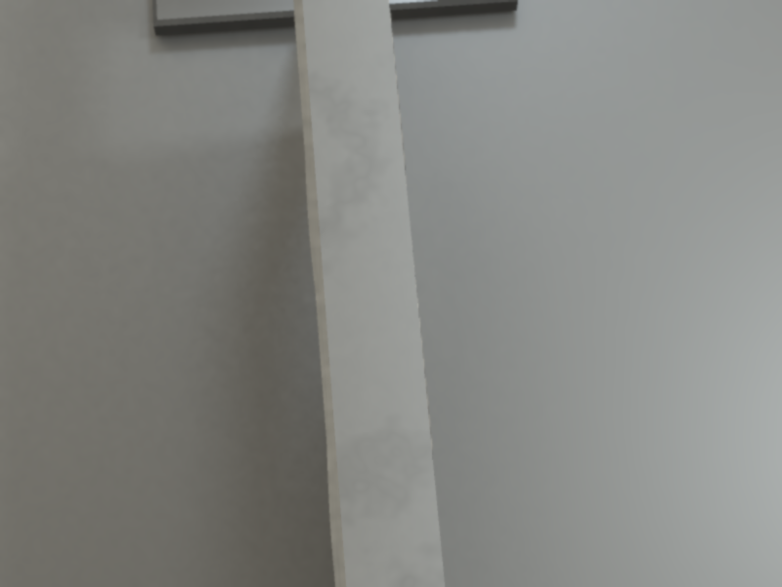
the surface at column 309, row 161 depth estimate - 58 centimeters.
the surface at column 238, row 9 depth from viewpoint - 76 centimeters.
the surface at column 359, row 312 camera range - 53 centimeters.
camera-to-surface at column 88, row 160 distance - 74 centimeters.
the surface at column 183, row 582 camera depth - 68 centimeters.
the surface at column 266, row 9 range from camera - 76 centimeters.
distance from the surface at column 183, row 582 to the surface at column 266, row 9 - 25 centimeters.
